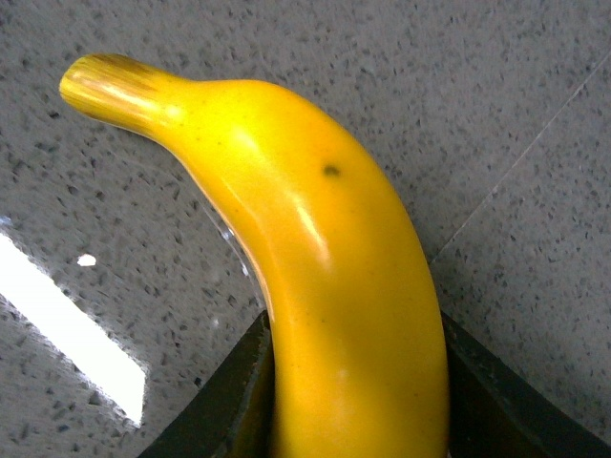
From the viewpoint of this photo, point 459,412 is 77 mm away.
Checking point 67,388 against point 444,291, the farther from the camera turns out to be point 444,291.
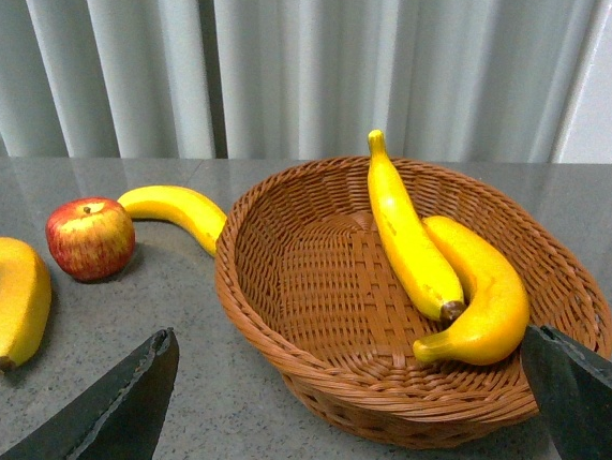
From the viewpoint of this photo, point 577,294 is 269 mm away.
Checking point 602,48 against point 557,247, the farther from the camera turns out to be point 602,48.
